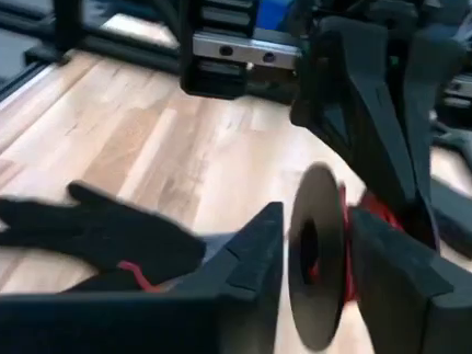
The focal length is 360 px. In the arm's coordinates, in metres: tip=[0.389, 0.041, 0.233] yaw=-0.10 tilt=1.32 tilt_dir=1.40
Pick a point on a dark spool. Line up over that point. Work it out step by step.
Dark spool: at (317, 255)
Going straight down, the gripper lands at: (290, 280)
Offset right in the picture ≈ 0.006 m
Offset up in the picture ≈ 0.002 m
Picture right, in the arm's axes = (cos(yaw), sin(yaw)) = (cos(-0.10), sin(-0.10)) = (0.995, -0.100)
Picture up, in the arm's axes = (-sin(yaw), cos(yaw)) = (0.100, 0.995)
Move = offset right × picture right + offset up × picture up = 0.006 × (0.995, -0.100) + 0.002 × (0.100, 0.995) = (0.006, 0.001) m
Target = tip + move = (0.389, 0.041) + (0.006, 0.001) = (0.395, 0.042) m
Length of the move = √(0.006² + 0.001²) = 0.006 m
Already lined up (within 0.02 m)? 0.006 < 0.02, so yes
